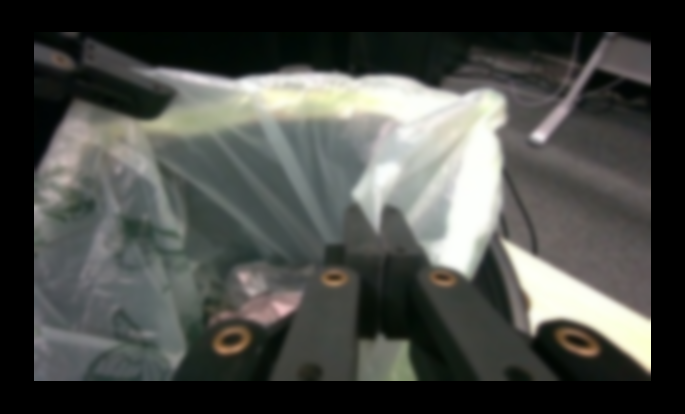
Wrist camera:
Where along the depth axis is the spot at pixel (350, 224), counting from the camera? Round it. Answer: roughly 0.1 m
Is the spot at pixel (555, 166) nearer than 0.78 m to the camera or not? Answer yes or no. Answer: no
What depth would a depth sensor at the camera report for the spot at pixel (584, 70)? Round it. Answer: roughly 1.5 m
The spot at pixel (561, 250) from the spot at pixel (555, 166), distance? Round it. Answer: roughly 0.5 m
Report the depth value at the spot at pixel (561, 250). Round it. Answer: roughly 1.2 m
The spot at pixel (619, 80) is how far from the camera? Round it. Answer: roughly 1.6 m
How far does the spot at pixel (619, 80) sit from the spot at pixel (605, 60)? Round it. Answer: roughly 0.2 m
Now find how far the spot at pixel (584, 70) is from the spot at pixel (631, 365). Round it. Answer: roughly 1.9 m
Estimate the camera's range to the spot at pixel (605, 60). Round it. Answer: roughly 1.5 m
